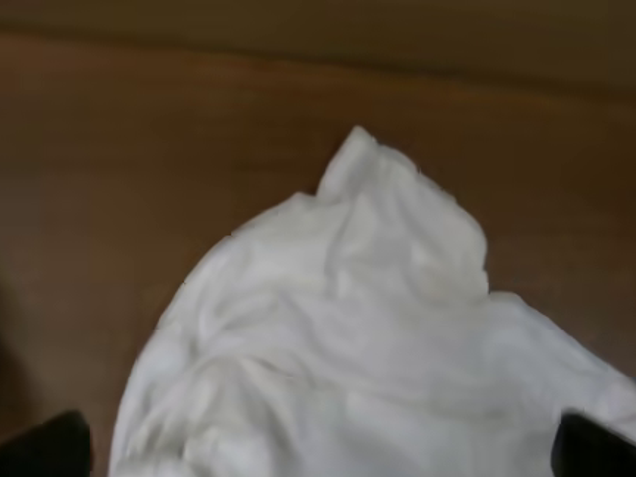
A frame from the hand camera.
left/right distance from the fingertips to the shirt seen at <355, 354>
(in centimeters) 1.9 centimeters to the right.
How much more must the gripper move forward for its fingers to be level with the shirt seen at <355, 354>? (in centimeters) 17.9 centimeters or so.
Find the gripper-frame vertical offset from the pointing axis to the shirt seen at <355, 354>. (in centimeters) Shift 11.2 centimeters down.
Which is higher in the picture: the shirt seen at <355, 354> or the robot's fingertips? In the picture, the shirt seen at <355, 354> appears higher than the robot's fingertips.
